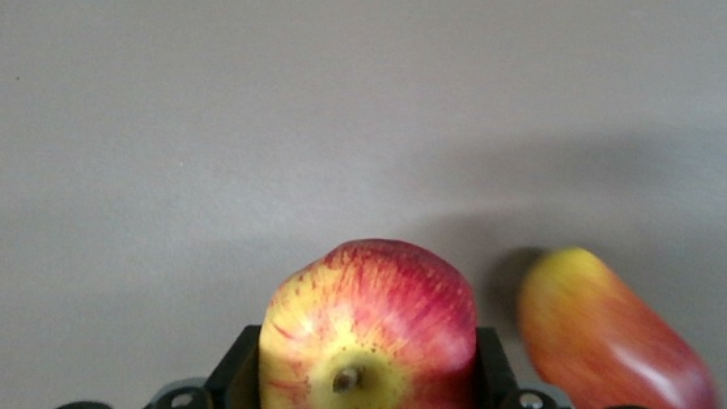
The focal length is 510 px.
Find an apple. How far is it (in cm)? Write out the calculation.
Pixel: (366, 343)
Endpoints: (260, 361), (473, 361)
Span in the image = 473 - 260 = 213 px
Physical span ≈ 5.9 cm
Depth = focal length * physical span / span in the image = 510 * 5.9 / 213 = 14.1 cm
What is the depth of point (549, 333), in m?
0.235
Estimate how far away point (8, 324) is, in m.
0.307
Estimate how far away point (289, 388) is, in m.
0.135
